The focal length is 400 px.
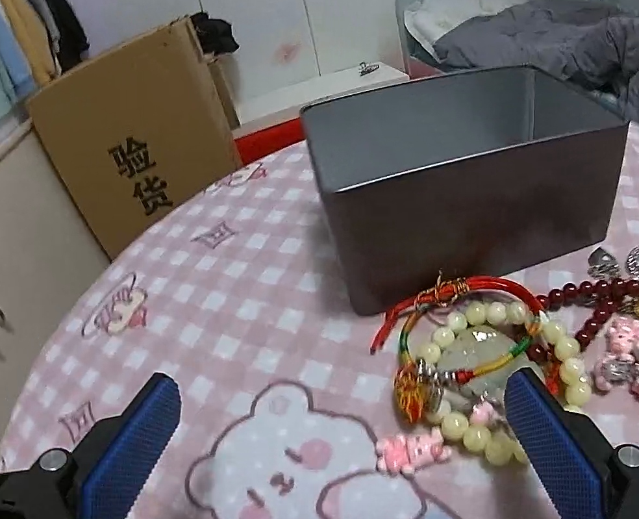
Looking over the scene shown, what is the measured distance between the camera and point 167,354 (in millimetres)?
190

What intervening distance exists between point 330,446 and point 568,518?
3.59 inches

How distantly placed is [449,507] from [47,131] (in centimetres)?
107.6

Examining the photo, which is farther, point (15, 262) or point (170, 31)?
point (170, 31)

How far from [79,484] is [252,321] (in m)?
0.133

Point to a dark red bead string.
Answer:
[601,296]

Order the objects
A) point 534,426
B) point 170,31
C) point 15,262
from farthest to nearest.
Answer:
point 170,31 > point 15,262 > point 534,426

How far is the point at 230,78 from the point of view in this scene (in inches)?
58.47

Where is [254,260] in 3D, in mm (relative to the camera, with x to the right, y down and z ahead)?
(-37, 1, 228)

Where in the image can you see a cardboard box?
(133, 134)

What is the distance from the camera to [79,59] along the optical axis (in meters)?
1.117

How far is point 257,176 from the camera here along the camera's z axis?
0.988 ft

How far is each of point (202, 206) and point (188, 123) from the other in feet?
2.357

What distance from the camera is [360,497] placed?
12.0 centimetres

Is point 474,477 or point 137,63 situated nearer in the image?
point 474,477

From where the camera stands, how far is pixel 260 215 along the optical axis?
10.27 inches

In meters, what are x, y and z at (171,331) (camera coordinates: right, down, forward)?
(-0.079, 0.038, 0.201)

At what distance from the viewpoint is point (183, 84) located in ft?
2.740

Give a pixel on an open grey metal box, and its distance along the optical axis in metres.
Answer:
(471, 199), 0.144 metres

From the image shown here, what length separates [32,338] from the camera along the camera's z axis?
652 millimetres
